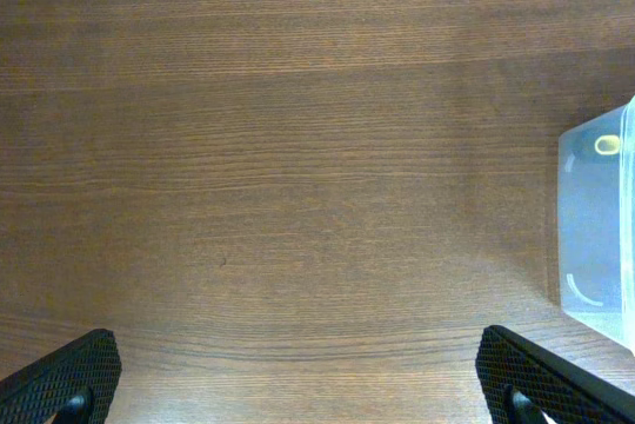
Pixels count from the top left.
Is the container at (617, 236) left or right of the gripper, and by how much in metres?

right: 0.215 m

Advance the TCP 0.2 m along its approach direction: would it remain short of the container? Yes or no?

no

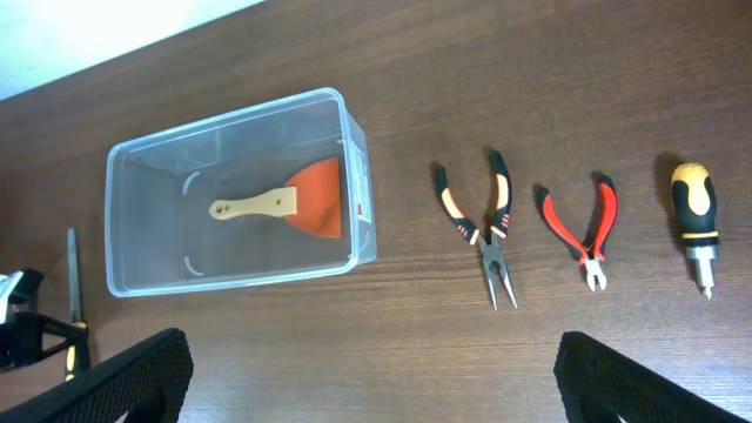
Is the tan handle at (275, 203) left or right of the gripper, and by how much in metres?

left: 0.124 m

Advance the TCP 0.19 m along its approach direction: would it remain short of the screwdriver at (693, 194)? Yes or no?

yes

